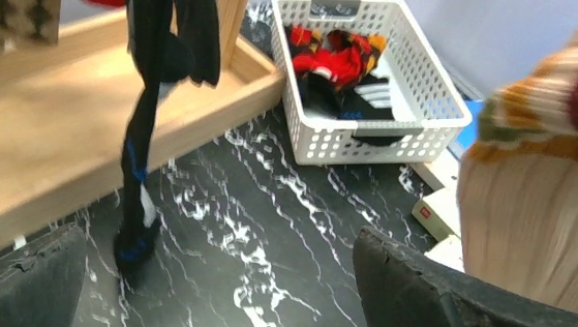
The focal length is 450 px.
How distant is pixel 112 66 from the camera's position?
617 millimetres

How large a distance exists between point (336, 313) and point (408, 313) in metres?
0.381

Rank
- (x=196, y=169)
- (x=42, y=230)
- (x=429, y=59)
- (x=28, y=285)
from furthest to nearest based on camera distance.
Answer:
(x=429, y=59), (x=196, y=169), (x=42, y=230), (x=28, y=285)

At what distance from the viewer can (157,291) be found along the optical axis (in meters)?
0.428

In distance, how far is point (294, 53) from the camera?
26.86 inches

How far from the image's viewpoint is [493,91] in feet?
2.805

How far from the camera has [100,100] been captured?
56.7 cm

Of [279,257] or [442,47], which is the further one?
[442,47]

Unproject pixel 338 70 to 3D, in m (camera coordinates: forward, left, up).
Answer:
(0.633, -0.065, 0.126)

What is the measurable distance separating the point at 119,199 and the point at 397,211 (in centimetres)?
34.3

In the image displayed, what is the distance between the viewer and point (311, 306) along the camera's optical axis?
18.34 inches

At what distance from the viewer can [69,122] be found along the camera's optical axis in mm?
530

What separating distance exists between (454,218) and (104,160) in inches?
16.12

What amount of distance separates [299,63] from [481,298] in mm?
544

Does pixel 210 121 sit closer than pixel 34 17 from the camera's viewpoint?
No

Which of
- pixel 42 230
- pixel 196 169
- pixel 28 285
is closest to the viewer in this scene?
pixel 28 285

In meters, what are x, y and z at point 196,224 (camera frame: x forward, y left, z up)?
(0.492, 0.104, -0.068)

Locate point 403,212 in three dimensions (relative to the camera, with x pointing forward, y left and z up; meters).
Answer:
(0.588, -0.142, -0.063)

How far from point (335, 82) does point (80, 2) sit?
0.398 meters

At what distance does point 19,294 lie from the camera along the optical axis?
92mm

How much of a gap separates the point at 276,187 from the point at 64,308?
0.443 meters

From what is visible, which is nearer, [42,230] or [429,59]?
[42,230]

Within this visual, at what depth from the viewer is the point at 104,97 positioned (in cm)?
57.3
